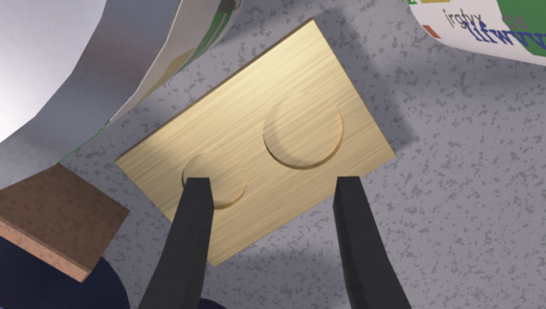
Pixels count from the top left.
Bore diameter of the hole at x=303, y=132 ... 1.3 in
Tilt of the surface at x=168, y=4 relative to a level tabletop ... 45 degrees
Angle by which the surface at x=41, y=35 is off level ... 0 degrees
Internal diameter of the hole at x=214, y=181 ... 1.1 in
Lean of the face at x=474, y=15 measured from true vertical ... 0 degrees
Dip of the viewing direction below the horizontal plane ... 68 degrees
